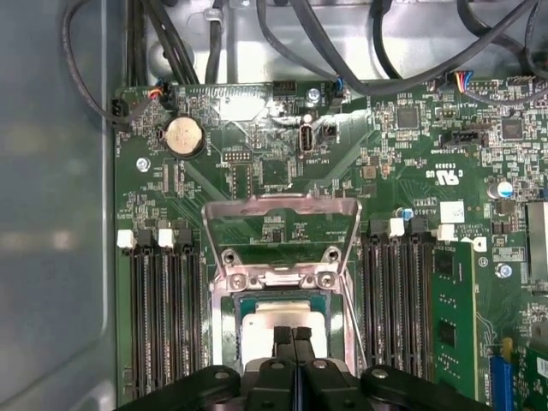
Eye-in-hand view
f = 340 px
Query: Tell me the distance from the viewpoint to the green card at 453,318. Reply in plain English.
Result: Roughly 160 millimeters from the viewpoint.
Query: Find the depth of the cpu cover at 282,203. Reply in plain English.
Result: That's 183 millimeters.
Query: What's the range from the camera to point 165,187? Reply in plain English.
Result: Maybe 185 millimeters.
